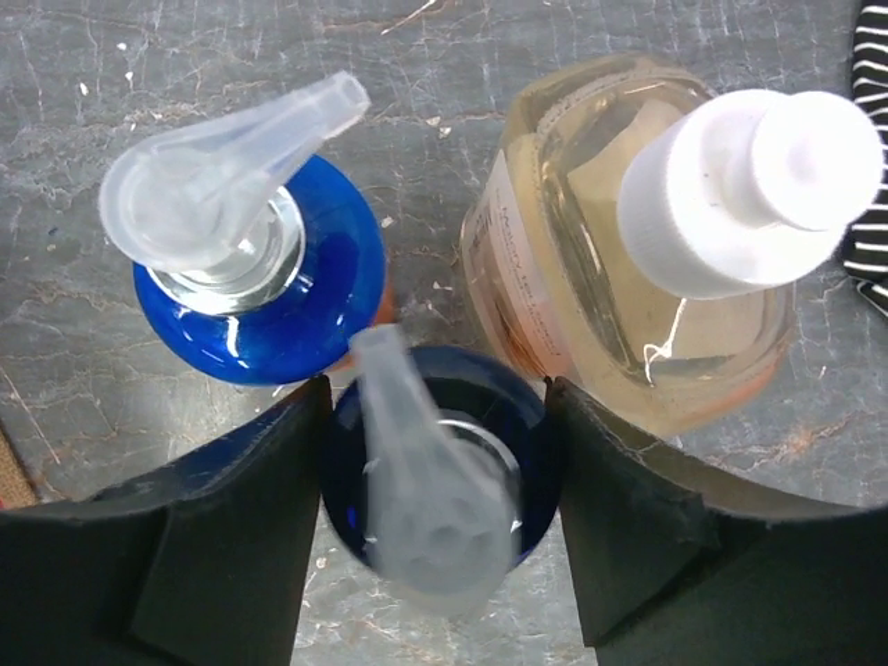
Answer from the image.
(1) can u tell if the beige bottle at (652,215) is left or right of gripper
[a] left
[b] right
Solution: [b] right
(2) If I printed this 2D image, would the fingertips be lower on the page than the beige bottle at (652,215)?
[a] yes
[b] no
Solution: [a] yes
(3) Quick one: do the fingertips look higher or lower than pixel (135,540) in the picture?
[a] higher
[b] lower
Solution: [a] higher
